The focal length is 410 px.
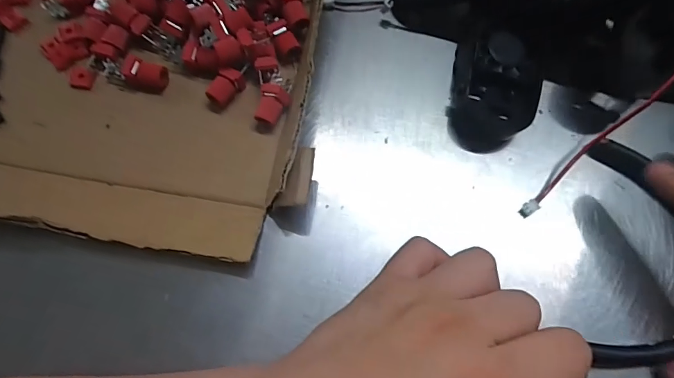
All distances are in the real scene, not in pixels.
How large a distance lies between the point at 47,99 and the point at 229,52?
4.53 inches

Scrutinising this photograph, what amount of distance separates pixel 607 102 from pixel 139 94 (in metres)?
0.304

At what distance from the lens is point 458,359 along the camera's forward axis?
0.154 metres

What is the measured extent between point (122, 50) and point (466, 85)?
0.704 feet

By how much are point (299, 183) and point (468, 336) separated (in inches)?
4.29

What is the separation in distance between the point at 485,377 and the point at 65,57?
0.961 feet

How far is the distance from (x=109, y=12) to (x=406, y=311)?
0.841 feet

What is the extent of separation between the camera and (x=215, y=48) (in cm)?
24.6

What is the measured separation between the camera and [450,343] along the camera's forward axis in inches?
6.29

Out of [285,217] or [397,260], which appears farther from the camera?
[285,217]

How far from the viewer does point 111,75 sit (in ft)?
0.833

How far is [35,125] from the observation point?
24.0 cm

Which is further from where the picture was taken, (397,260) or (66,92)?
(66,92)

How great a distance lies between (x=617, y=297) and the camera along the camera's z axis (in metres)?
0.223

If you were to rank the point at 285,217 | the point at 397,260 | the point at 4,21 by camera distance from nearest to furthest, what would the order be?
the point at 397,260, the point at 285,217, the point at 4,21

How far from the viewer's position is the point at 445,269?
0.197 m

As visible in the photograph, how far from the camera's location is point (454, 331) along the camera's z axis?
0.537 feet

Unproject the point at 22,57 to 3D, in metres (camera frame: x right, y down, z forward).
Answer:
(-0.203, -0.085, 0.262)

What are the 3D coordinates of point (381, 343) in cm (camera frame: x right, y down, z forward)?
(1.8, 6.2, 16.3)

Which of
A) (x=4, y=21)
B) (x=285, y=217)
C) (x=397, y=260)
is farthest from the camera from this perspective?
(x=4, y=21)

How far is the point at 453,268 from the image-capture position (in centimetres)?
19.6

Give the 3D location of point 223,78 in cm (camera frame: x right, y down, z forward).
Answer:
(-6.9, -6.7, 24.7)

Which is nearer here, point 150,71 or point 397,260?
point 397,260
